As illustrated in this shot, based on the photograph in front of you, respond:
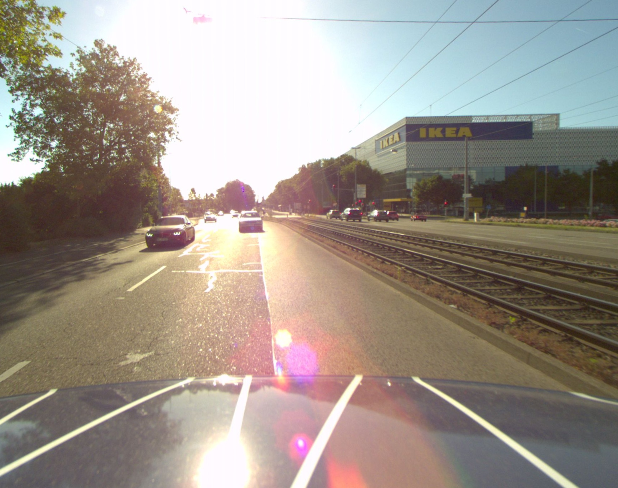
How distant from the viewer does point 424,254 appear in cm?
1284

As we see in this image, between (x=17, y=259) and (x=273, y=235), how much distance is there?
40.6 feet

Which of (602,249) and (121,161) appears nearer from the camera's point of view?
(602,249)

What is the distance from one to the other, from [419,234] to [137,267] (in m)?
16.6

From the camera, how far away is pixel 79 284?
7216 millimetres

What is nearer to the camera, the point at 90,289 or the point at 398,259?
the point at 90,289

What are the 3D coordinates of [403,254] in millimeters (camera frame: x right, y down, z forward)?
(3294, 326, 13050)

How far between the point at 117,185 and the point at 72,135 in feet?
18.0

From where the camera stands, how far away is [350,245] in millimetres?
16662

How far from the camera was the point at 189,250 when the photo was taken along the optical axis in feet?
44.3

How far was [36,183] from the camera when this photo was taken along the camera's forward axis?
2420 centimetres

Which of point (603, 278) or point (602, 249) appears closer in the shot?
point (603, 278)

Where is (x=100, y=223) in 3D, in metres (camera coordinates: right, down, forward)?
(-14.73, -1.37, 20.52)

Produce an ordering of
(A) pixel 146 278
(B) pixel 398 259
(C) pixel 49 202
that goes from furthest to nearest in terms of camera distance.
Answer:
(C) pixel 49 202 → (B) pixel 398 259 → (A) pixel 146 278

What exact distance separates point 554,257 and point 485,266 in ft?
13.5

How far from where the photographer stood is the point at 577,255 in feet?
42.6

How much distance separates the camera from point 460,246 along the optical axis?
15.1 m

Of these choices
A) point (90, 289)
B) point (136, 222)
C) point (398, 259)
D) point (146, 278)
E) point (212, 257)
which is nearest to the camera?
point (90, 289)

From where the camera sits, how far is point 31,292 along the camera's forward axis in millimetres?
6566

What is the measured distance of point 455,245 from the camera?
15496mm

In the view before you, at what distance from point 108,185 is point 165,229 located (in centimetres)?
1111

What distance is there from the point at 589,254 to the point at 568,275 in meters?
4.61

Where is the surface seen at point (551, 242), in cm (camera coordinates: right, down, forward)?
(1119, -23, 1805)
